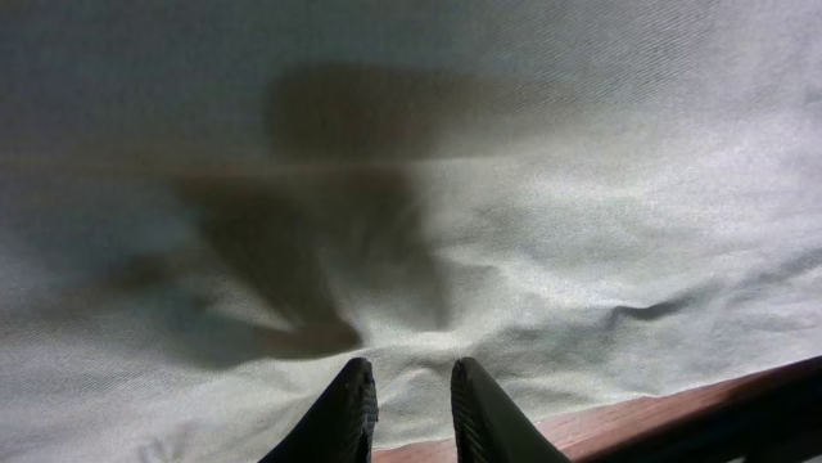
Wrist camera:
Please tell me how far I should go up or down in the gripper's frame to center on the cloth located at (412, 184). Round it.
up: 0.04 metres
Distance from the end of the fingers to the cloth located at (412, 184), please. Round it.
approx. 0.04 metres
